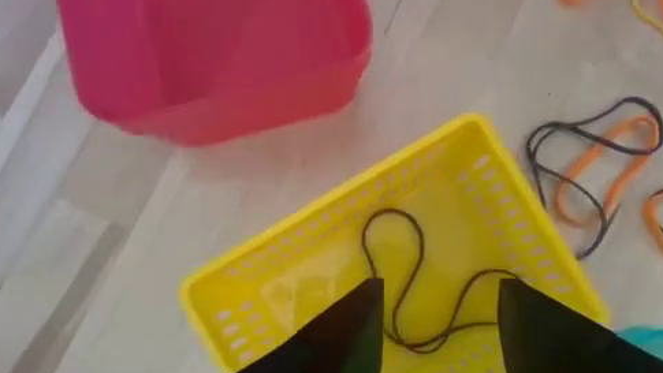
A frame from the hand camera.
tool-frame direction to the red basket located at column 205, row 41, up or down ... up
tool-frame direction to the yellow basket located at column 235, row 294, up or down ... down
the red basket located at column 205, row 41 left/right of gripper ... left
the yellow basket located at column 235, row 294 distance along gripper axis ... 4 inches
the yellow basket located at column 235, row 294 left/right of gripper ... left
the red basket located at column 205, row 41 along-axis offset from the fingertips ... 7 inches
